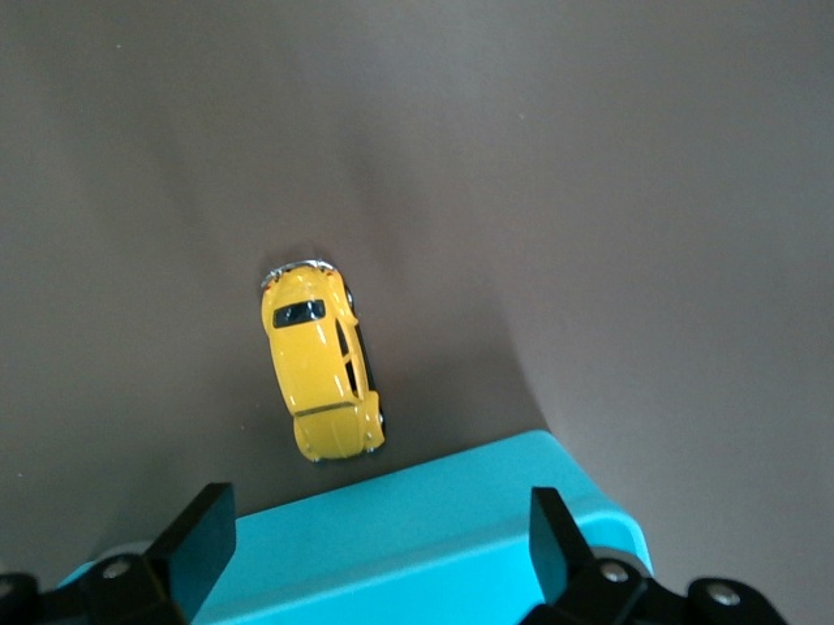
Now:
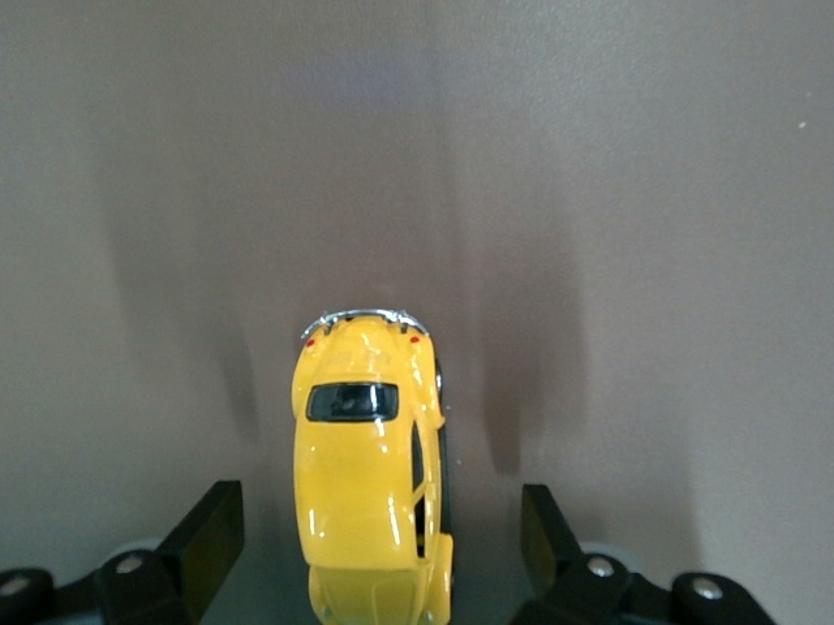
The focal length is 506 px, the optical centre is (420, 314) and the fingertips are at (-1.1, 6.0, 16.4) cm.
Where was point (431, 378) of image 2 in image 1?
[344, 296]
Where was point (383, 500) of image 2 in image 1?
[326, 364]
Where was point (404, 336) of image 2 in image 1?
[323, 273]
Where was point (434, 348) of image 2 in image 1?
[342, 278]
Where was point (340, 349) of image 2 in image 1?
[286, 287]
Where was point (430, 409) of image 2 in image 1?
[347, 314]
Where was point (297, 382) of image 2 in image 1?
[264, 307]
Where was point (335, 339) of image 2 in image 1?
[282, 282]
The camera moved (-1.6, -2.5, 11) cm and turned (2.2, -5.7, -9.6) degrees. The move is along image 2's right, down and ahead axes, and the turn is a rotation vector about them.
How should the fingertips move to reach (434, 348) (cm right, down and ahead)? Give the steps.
Same point in image 1: (342, 278)
Lens distortion: small
Corrected for the turn = (342, 278) rotated by (-2.2, 5.7, 9.6) degrees = (398, 289)
Shift in y = 289 - 348 = -59 px
Pixels from centre = 289 - 314 = -25 px
Depth = (focal length * move down - pixels from centre * move ahead) / shift = (506 * (-2.5) - (-25) * 11) / (-59) = (-1265 - (-275)) / (-59) = -990 / (-59) = 16.8 cm
Right of the camera = (x - centre x) * depth / focal length = (434 - 420) * 16.8 / 506 = 0.5 cm
Down from the camera = (y - centre y) * depth / focal length = (348 - 314) * 16.8 / 506 = 1.1 cm
Offset = (right, down, depth) - fingertips = (0.5, 1.1, 16.8) - (-1.1, 6.0, 16.4) = (1.6, -4.9, 0.4) cm
Between the fingers? no
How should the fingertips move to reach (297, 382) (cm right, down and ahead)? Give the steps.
Same point in image 1: (264, 307)
Lens distortion: small
Corrected for the turn = (264, 307) rotated by (-2.2, 5.7, 9.6) degrees = (319, 305)
Shift in y = 305 - 382 = -77 px
Pixels from centre = 305 - 314 = -9 px
Depth = (focal length * move down - pixels from centre * move ahead) / shift = (506 * (-2.5) - (-9) * 11) / (-77) = (-1265 - (-99)) / (-77) = -1166 / (-77) = 15.1 cm
Right of the camera = (x - centre x) * depth / focal length = (297 - 420) * 15.1 / 506 = -3.7 cm
Down from the camera = (y - centre y) * depth / focal length = (382 - 314) * 15.1 / 506 = 2.0 cm
Offset = (right, down, depth) - fingertips = (-3.7, 2.0, 15.1) - (-1.1, 6.0, 16.4) = (-2.6, -4.0, -1.3) cm
Between the fingers? no
